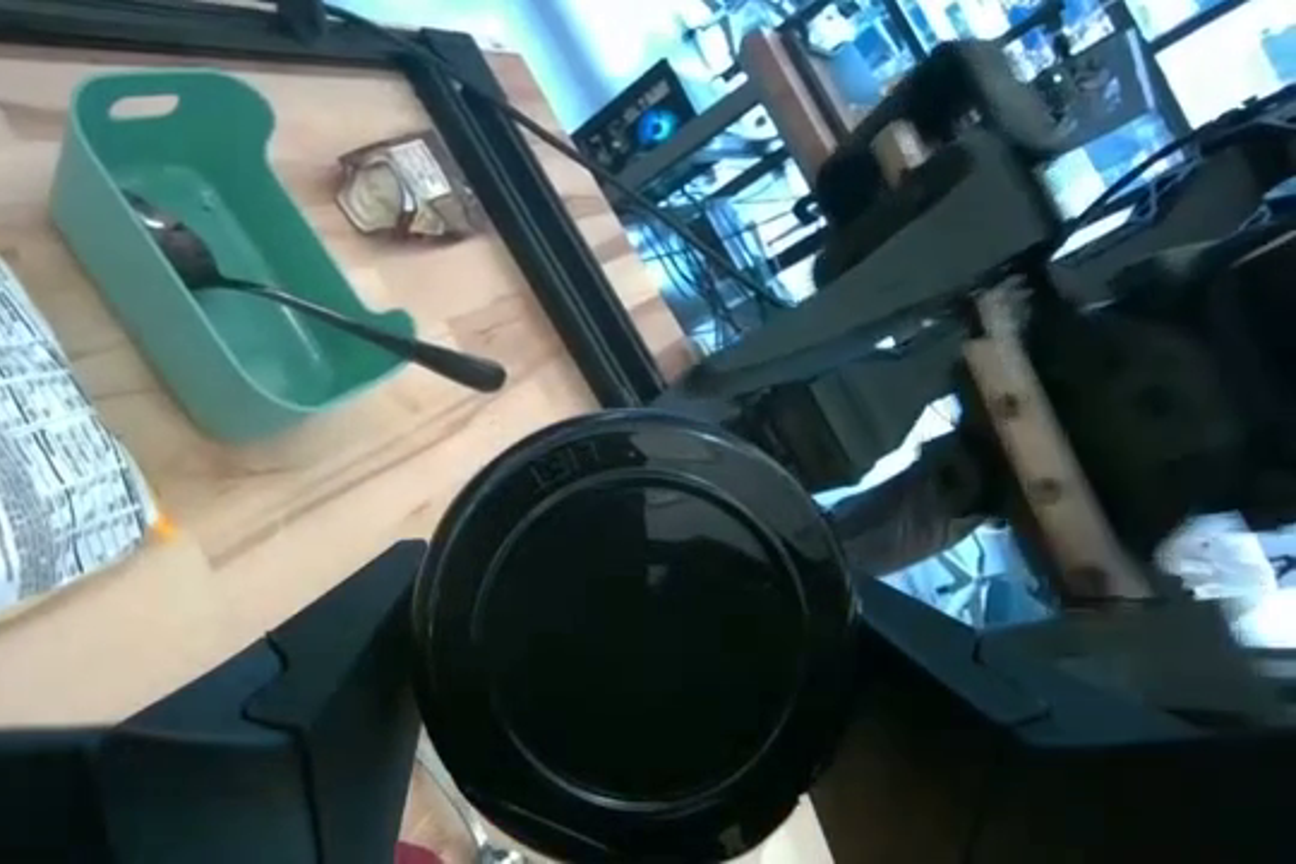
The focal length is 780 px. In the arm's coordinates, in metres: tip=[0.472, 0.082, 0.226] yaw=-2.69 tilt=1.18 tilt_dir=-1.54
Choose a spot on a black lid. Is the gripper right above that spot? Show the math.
Black lid: pixel (632, 610)
Spot straight below the gripper: (46, 821)
Error right in the picture ~ -0.019 m (measured parallel to the ground, though from here the point appears right of the landing spot)
Error up in the picture ~ -0.018 m (measured parallel to the ground, though from here the point appears above the landing spot)
Picture right, in the arm's axes = (cos(yaw), sin(yaw)) = (cos(-2.69), sin(-2.69)) = (-0.900, -0.436)
Picture up, in the arm's axes = (-sin(yaw), cos(yaw)) = (0.436, -0.900)
Move = error right * picture right + error up * picture up = -0.019 * (-0.900, -0.436) + (-0.018) * (0.436, -0.900) = (0.009, 0.024) m
Target = tip + move = (0.472, 0.082) + (0.009, 0.024) = (0.481, 0.106) m
Distance to move = sqrt(0.009**2 + 0.024**2) = 0.026 m
Lined up (within 0.02 m)? 0.026 >= 0.02, so no
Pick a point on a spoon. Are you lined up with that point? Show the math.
Spoon: pixel (462, 368)
Spot straight below the gripper: (46, 821)
Error right in the picture ~ 0.082 m
Error up in the picture ~ 0.187 m
Picture right, in the arm's axes = (cos(yaw), sin(yaw)) = (cos(-2.69), sin(-2.69)) = (-0.900, -0.436)
Picture up, in the arm's axes = (-sin(yaw), cos(yaw)) = (0.436, -0.900)
Move = error right * picture right + error up * picture up = 0.082 * (-0.900, -0.436) + 0.187 * (0.436, -0.900) = (0.008, -0.204) m
Target = tip + move = (0.472, 0.082) + (0.008, -0.204) = (0.480, -0.122) m
Distance to move = sqrt(0.008**2 + (-0.204)**2) = 0.204 m
Lined up (within 0.02 m)? 0.204 >= 0.02, so no
